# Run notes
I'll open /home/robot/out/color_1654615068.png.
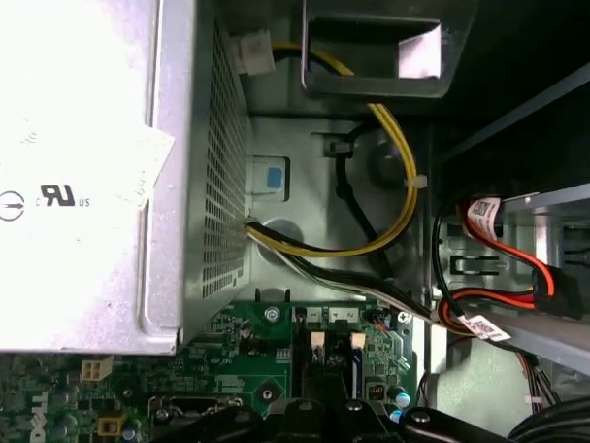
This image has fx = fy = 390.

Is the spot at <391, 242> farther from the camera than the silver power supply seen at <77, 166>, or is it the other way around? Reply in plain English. Given the spot at <391, 242> and the silver power supply seen at <77, 166>, the farther one from the lens is the spot at <391, 242>.
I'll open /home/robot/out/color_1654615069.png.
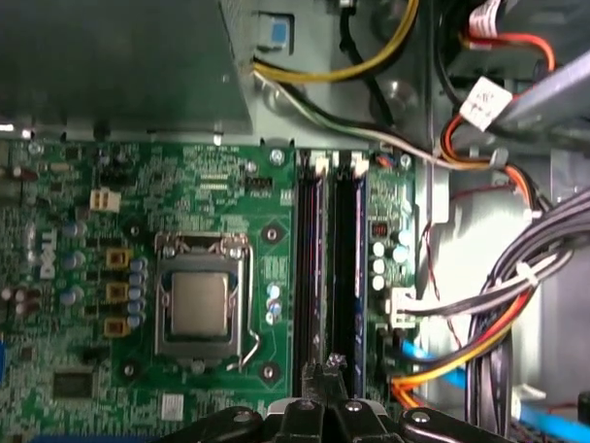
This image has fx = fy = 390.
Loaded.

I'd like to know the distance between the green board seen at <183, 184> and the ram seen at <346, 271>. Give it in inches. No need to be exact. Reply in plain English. The actual distance between the green board seen at <183, 184> and the ram seen at <346, 271> is close to 4 inches.
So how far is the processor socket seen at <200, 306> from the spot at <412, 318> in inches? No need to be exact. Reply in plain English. The distance of the processor socket seen at <200, 306> from the spot at <412, 318> is about 4 inches.
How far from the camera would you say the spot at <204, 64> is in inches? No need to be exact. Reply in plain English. The camera's distance to the spot at <204, 64> comes out to 5 inches.
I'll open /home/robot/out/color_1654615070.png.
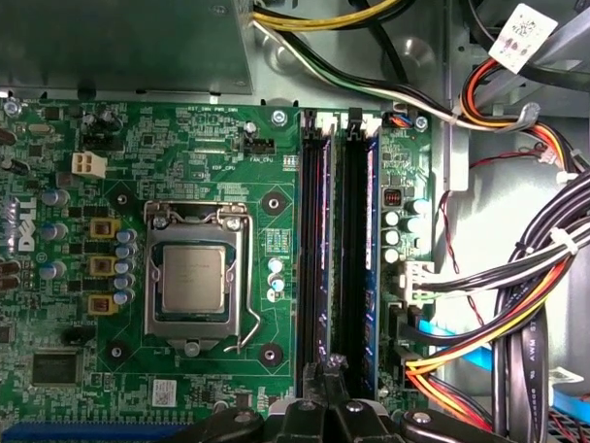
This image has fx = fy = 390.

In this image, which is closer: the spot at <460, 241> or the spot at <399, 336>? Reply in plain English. Between the spot at <460, 241> and the spot at <399, 336>, the one more in the foreground is the spot at <399, 336>.
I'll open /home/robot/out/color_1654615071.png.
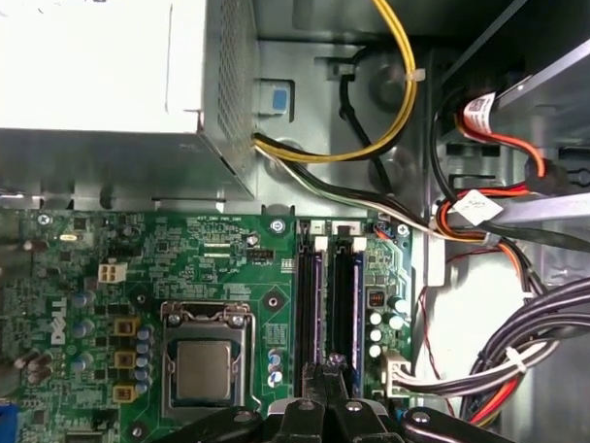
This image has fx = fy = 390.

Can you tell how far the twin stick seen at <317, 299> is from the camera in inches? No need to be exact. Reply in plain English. Seen from the camera, the twin stick seen at <317, 299> lies at a depth of 8 inches.
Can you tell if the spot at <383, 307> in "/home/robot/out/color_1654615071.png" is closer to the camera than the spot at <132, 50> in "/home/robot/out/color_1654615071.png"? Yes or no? No
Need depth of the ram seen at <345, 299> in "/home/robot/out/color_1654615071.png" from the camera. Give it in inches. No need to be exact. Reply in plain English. The distance from the camera to the ram seen at <345, 299> in "/home/robot/out/color_1654615071.png" is 8 inches.
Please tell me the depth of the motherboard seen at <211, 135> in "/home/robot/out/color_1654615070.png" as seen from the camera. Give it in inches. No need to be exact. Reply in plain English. The camera is separated from the motherboard seen at <211, 135> in "/home/robot/out/color_1654615070.png" by 8 inches.
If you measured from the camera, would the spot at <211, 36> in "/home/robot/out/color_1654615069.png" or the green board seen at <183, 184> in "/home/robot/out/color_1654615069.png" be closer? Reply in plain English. Between the spot at <211, 36> in "/home/robot/out/color_1654615069.png" and the green board seen at <183, 184> in "/home/robot/out/color_1654615069.png", the one more in the foreground is the spot at <211, 36> in "/home/robot/out/color_1654615069.png".
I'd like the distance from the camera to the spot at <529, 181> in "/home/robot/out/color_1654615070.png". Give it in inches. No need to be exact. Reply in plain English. From the look of it, the spot at <529, 181> in "/home/robot/out/color_1654615070.png" is 8 inches from the camera.
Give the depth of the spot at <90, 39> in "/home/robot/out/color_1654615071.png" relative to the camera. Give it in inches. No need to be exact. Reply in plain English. The spot at <90, 39> in "/home/robot/out/color_1654615071.png" appears at a camera distance of 3 inches.
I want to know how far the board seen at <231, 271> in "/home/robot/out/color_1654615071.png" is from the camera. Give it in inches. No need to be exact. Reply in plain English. The distance between the lens and the board seen at <231, 271> in "/home/robot/out/color_1654615071.png" is 9 inches.
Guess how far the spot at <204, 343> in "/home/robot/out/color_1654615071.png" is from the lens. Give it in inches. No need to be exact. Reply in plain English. Looking through the camera, the spot at <204, 343> in "/home/robot/out/color_1654615071.png" is about 8 inches away.
